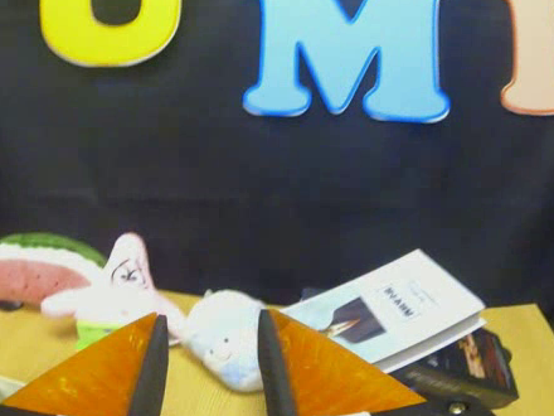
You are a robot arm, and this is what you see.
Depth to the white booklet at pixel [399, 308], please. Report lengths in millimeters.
451
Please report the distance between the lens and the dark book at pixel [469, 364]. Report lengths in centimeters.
46.0
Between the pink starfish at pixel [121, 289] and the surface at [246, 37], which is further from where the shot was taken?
surface at [246, 37]
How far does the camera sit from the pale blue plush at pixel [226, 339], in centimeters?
52.7
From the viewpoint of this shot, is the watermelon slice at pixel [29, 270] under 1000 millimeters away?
yep
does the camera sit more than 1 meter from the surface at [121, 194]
nope
